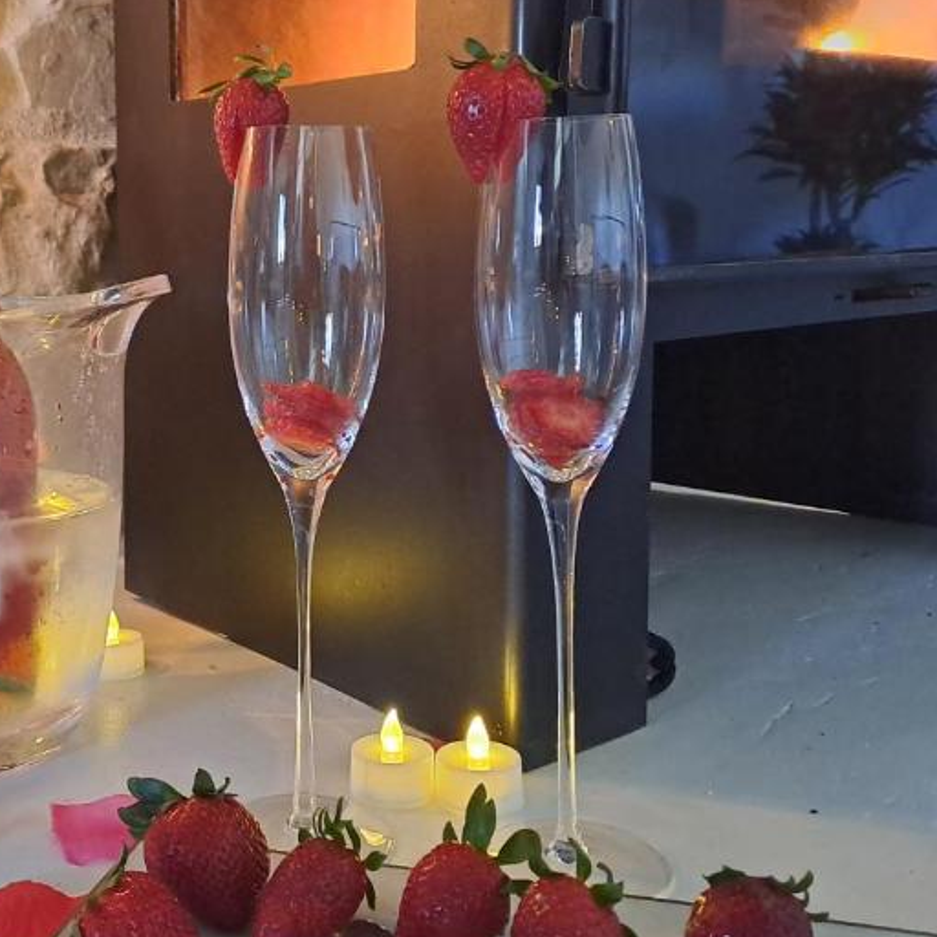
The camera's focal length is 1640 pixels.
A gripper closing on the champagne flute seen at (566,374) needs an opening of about 6cm.
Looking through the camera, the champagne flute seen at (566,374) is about 64cm away.
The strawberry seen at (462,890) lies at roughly 57cm from the camera.
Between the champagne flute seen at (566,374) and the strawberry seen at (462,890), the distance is 20cm.
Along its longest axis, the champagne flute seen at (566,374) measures 29cm.
